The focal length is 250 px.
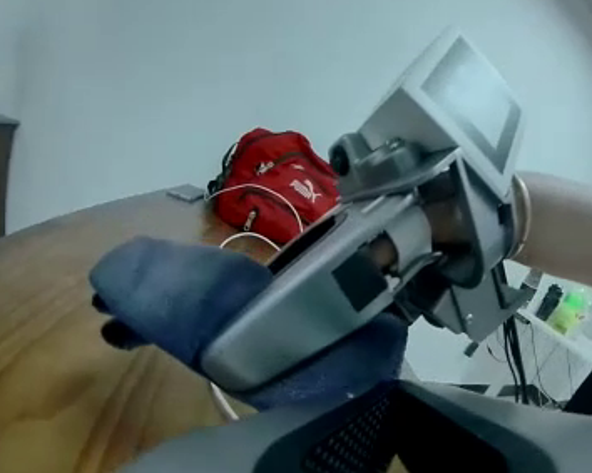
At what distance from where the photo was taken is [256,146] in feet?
2.286

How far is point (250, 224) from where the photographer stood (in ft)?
2.112

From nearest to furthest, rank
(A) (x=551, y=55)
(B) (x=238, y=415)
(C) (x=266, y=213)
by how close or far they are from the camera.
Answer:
(B) (x=238, y=415) < (C) (x=266, y=213) < (A) (x=551, y=55)

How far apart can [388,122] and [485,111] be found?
0.051 m

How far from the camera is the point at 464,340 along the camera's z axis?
1112mm

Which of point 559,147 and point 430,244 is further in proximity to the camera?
point 559,147

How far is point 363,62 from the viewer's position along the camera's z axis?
0.813 metres

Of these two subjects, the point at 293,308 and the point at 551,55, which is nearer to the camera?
the point at 293,308

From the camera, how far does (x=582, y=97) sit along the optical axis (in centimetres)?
74.3

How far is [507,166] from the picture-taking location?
0.095m

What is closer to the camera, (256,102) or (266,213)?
(266,213)

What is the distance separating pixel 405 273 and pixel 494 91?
0.112 metres

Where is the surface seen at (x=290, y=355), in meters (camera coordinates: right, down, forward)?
(-0.005, 0.052, 0.108)

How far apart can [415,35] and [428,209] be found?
1.069 metres

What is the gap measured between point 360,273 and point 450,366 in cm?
153.8

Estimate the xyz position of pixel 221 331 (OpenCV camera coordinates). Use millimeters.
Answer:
(-36, 42, 116)

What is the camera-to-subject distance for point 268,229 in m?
0.648

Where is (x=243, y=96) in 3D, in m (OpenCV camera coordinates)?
(-0.200, -0.475, 0.858)

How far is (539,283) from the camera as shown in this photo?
0.859m

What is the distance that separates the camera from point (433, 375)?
117.1 centimetres

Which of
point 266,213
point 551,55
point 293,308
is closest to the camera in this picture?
point 293,308

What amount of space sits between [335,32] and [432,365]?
1629mm

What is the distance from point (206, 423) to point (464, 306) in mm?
208
